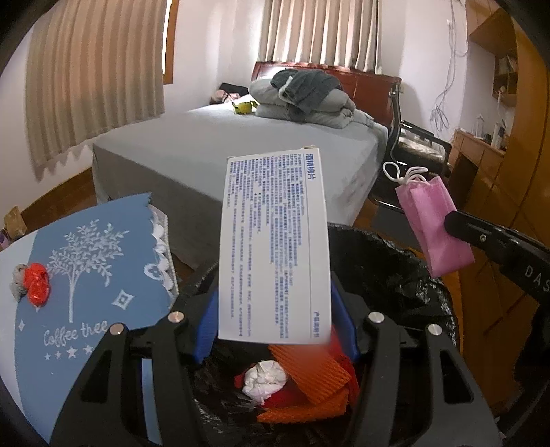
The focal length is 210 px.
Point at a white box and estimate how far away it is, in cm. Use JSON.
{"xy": [275, 247], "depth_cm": 9.6}
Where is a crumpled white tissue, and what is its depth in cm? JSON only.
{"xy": [265, 377], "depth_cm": 22.5}
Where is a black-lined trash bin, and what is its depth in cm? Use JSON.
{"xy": [406, 261], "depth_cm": 25.6}
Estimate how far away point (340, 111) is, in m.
1.265
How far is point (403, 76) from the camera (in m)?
1.470
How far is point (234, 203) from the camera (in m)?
0.107
